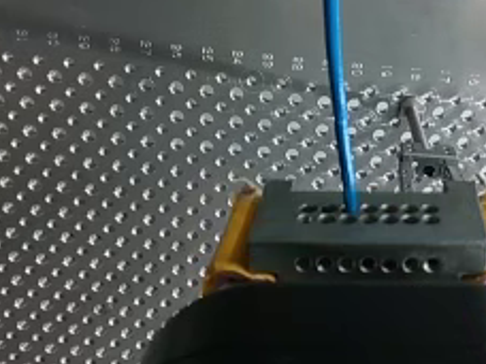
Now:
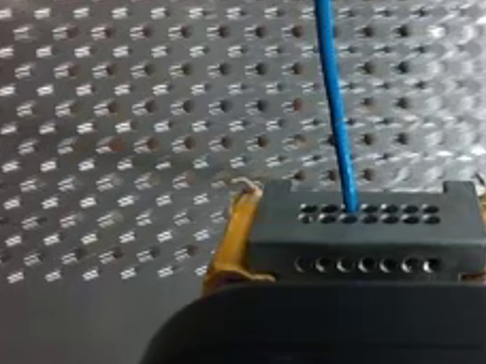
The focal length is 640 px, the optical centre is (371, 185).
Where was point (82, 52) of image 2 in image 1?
out of view
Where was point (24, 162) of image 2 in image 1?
out of view
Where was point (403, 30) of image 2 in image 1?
out of view
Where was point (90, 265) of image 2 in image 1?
out of view
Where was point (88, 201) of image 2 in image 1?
out of view
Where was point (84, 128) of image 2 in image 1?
out of view
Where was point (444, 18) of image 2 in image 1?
out of view
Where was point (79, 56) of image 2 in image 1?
out of view
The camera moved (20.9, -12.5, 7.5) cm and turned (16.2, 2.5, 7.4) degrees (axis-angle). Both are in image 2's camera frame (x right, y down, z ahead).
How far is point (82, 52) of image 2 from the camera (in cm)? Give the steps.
In image 1: out of view, so can't triangulate
Depth ≈ 36.2 cm
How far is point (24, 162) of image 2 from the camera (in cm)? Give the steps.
In image 1: out of view, so can't triangulate
Depth ≈ 36.3 cm
